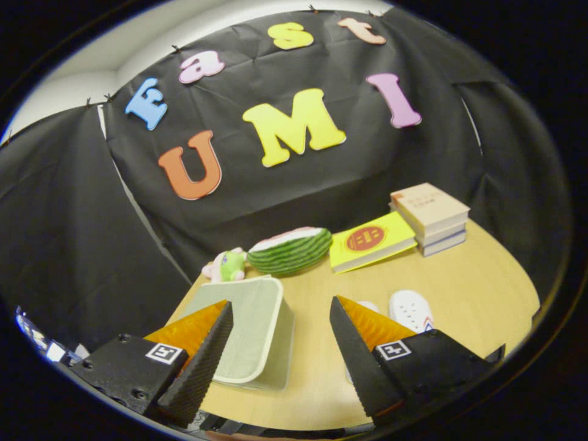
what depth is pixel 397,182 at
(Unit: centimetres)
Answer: Approximately 73.0 centimetres
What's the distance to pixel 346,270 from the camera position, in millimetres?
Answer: Approximately 578 millimetres
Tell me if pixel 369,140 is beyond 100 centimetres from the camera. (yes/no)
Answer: No
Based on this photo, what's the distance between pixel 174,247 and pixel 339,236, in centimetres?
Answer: Approximately 89.5 centimetres
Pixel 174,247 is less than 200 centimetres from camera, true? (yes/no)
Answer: Yes
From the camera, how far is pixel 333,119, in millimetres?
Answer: Approximately 652 millimetres
